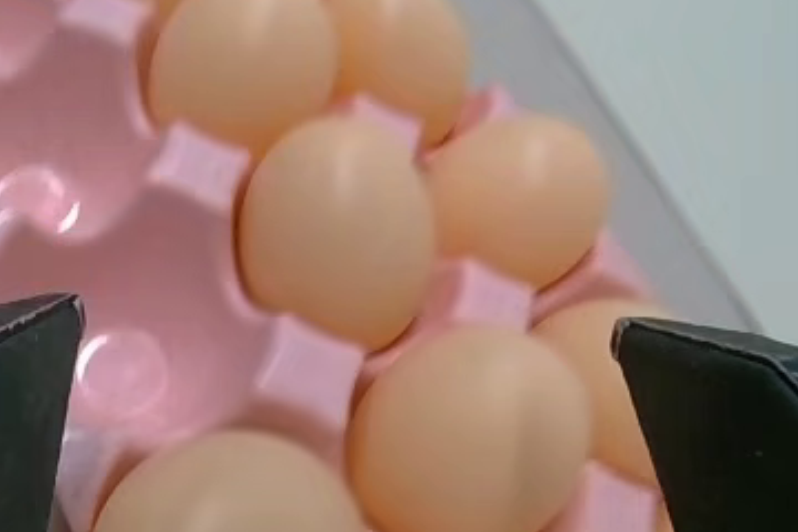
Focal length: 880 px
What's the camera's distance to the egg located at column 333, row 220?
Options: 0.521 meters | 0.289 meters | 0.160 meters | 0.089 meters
0.160 meters
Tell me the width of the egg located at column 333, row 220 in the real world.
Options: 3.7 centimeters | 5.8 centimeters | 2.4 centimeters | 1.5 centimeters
3.7 centimeters
